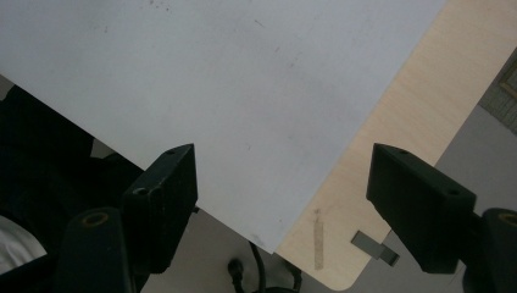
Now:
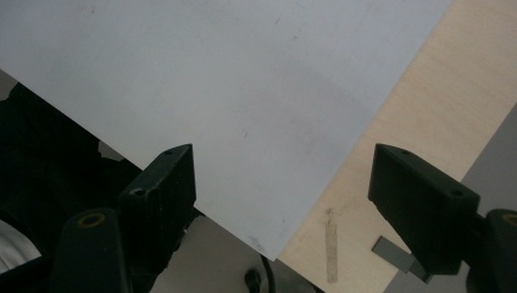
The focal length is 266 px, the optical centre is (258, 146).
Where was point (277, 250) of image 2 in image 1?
[275, 245]
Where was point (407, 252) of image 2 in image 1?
[378, 242]
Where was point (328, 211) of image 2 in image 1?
[316, 211]
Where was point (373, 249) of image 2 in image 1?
[352, 241]
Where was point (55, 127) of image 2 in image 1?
[52, 131]
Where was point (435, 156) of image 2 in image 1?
hidden
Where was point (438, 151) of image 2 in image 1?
hidden
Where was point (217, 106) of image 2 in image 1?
[224, 122]
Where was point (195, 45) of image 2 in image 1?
[204, 67]
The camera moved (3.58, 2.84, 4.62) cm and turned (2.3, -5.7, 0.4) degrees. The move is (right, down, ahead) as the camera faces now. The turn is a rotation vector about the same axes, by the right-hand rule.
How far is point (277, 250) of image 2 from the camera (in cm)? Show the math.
Match in image 1: (275, 245)
Lens distortion: small
With the camera's turn undone = (275, 245) rotated by (-2.3, 5.7, -0.4) degrees = (303, 258)
Disparity in x = 303 - 277 = 26 px
Pixels from centre = 303 - 258 = 45 px
Depth = (focal length * move right - pixels from centre * move ahead) / disparity = (266 * 3.58 - 45 * 4.62) / 26 = (952.28 - 207.9) / 26 = 744.38 / 26 = 28.6 cm
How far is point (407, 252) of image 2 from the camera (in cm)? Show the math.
Match in image 1: (378, 242)
Lens distortion: small
With the camera's turn undone = (378, 242) rotated by (-2.3, 5.7, -0.4) degrees = (415, 259)
Disparity in x = 415 - 407 = 8 px, too small to triangulate
Depth by eye ≈ 29.6 cm
